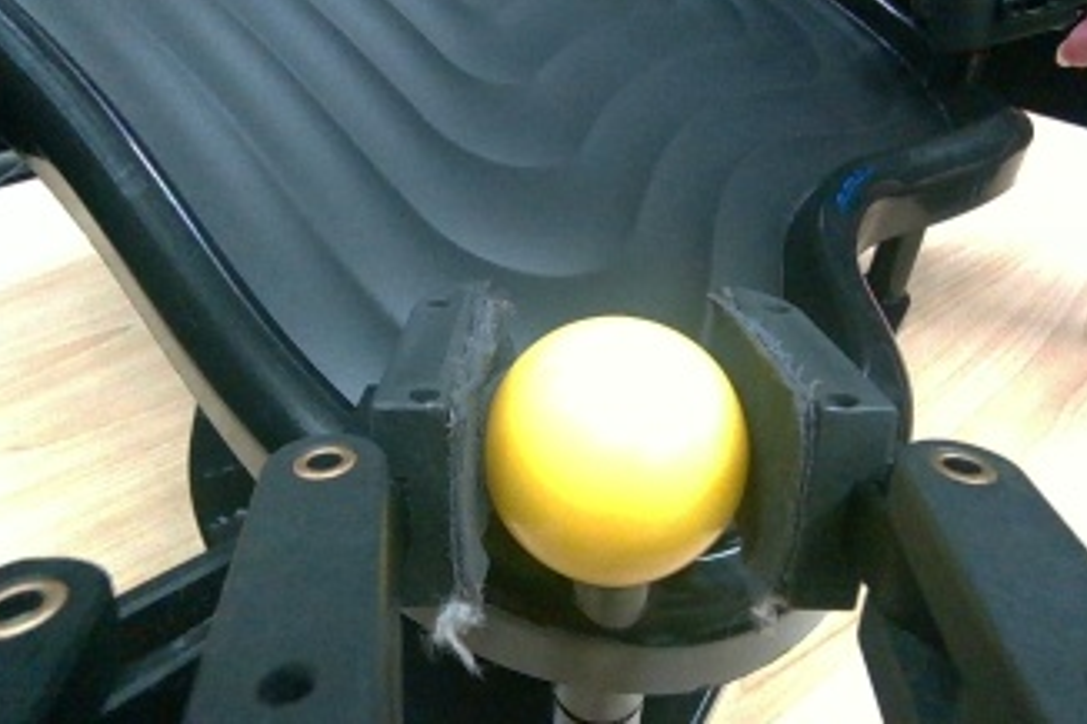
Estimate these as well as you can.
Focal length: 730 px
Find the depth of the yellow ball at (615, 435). It's about 0.082 meters away.
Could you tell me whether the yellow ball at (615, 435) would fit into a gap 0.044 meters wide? yes
